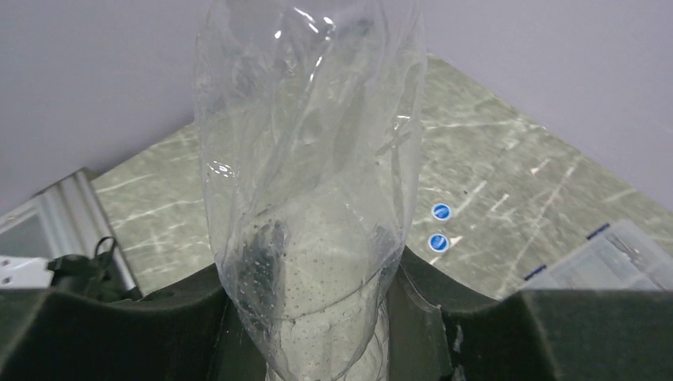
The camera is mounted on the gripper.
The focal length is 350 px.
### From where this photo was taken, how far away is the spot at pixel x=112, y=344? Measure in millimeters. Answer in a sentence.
The distance between the lens and the spot at pixel x=112, y=344 is 44 mm.

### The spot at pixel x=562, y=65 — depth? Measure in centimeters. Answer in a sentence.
Seen from the camera, the spot at pixel x=562, y=65 lies at a depth of 53.8 cm.

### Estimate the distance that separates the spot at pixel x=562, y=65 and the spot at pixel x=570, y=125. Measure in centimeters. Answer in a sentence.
The segment joining the spot at pixel x=562, y=65 and the spot at pixel x=570, y=125 has a length of 10.5 cm.

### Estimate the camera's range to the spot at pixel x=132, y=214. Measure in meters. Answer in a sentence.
The spot at pixel x=132, y=214 is at a depth of 0.590 m.

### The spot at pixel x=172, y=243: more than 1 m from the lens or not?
No.

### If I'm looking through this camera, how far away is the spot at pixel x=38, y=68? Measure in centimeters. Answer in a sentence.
Along the camera's viewing axis, the spot at pixel x=38, y=68 is 50.0 cm out.

